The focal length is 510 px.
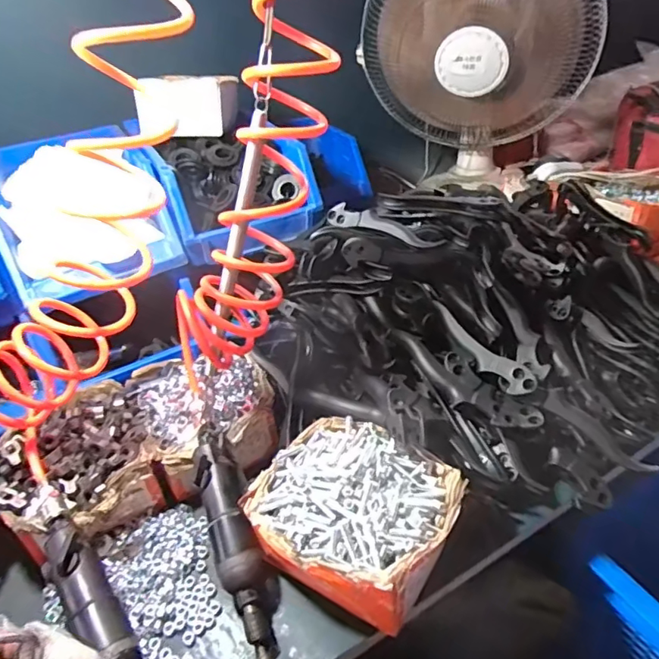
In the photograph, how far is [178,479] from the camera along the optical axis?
22.09 inches

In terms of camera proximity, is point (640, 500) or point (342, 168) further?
point (640, 500)

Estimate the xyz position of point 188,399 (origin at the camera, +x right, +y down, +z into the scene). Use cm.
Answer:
(-15.9, 7.8, 58.5)

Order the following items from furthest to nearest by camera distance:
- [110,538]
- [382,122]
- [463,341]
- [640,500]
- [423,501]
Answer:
[382,122] → [640,500] → [463,341] → [110,538] → [423,501]

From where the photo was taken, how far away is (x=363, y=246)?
2.059 ft

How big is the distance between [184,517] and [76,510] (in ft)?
0.339

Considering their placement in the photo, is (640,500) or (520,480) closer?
(520,480)

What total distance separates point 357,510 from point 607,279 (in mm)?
505

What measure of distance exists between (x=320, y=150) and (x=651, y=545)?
101.1cm

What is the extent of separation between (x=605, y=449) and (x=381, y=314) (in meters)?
0.277

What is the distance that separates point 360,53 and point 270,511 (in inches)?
35.09

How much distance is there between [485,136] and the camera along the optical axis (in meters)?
1.083

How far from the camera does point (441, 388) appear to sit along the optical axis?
1.830 feet

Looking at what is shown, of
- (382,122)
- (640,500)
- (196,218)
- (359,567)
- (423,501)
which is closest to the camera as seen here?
(359,567)

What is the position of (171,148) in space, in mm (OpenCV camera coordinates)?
(-238, -275, 761)

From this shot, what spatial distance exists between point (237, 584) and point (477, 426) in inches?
10.93

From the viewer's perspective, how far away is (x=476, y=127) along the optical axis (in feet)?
3.504

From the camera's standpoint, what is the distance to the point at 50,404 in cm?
52.0

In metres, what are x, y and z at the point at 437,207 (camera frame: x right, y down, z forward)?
(0.151, -0.171, 0.709)

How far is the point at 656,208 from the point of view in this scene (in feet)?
2.466

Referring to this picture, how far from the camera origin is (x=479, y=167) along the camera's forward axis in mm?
1143

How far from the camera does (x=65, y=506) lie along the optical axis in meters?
0.497

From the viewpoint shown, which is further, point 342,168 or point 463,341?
point 342,168
